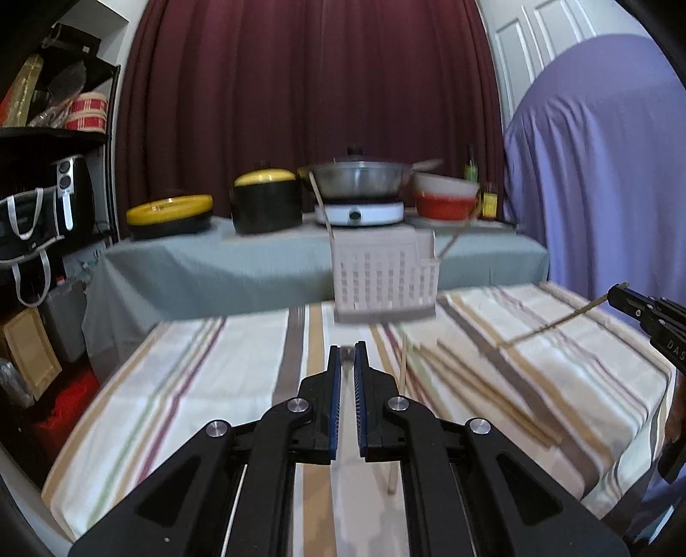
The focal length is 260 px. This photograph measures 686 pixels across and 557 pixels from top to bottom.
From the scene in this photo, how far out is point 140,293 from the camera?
1.814 feet

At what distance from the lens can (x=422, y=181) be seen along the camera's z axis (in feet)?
2.220

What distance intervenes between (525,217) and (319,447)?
1085 mm

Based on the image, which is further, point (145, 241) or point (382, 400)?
point (145, 241)

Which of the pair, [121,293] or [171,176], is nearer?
[121,293]

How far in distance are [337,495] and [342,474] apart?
0.91 inches

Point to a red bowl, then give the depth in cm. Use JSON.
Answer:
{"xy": [445, 205], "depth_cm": 68.3}

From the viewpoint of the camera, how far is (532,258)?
2.059 feet

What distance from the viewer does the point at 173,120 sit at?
777 mm

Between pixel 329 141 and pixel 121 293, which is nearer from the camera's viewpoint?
pixel 121 293

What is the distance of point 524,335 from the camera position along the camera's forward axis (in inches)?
14.61

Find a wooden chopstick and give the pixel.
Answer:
[347,351]

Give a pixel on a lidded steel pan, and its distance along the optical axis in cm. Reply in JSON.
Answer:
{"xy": [358, 175], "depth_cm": 57.3}

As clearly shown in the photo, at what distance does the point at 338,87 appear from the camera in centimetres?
83.5

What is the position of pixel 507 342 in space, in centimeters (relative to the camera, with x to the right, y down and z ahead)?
(26.0, 8.7, 36.2)

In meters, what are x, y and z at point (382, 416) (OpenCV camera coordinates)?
(0.011, 0.039, 0.072)

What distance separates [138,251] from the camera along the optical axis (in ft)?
1.710

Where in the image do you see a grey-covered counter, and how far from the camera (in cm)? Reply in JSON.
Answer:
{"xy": [214, 274], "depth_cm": 54.7}

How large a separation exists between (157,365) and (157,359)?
0.019 m

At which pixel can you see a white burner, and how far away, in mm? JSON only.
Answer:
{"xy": [358, 212], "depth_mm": 610}

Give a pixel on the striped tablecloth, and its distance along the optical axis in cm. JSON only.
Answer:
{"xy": [206, 386], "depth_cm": 29.3}

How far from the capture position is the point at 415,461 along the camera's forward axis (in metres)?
0.050

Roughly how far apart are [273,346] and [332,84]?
1013 millimetres
